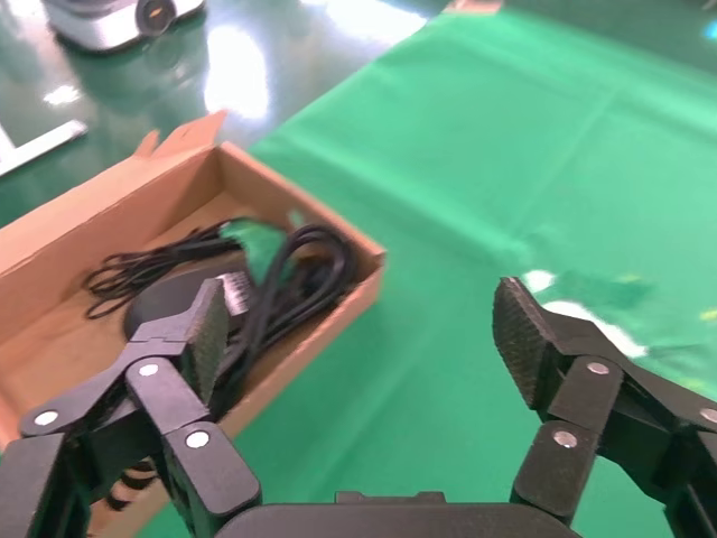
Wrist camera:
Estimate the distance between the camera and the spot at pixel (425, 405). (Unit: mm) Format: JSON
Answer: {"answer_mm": 324}
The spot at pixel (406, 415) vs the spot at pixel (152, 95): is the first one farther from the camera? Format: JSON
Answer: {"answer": false}
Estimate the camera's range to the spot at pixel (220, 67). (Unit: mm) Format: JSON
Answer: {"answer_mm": 1865}
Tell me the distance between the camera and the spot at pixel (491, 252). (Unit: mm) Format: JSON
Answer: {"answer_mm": 406}
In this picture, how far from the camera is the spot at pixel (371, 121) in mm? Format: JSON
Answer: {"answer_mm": 494}
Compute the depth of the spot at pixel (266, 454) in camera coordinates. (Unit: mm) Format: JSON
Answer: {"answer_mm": 298}
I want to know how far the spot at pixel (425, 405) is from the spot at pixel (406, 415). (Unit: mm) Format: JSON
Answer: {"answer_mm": 15}
